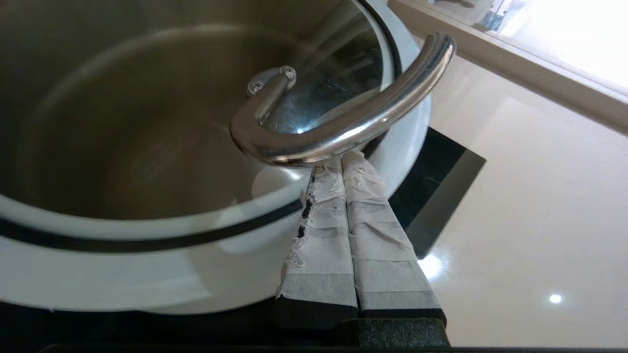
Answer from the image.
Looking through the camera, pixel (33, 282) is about 0.121 m away.
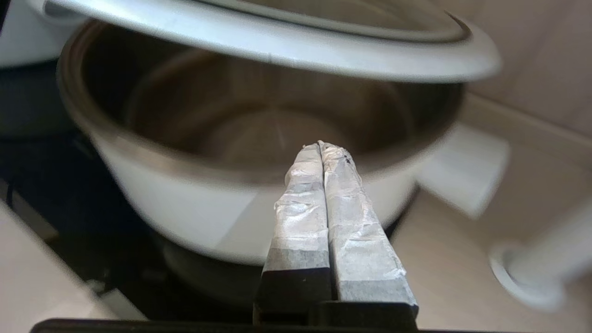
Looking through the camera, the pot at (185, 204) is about 0.178 m away.
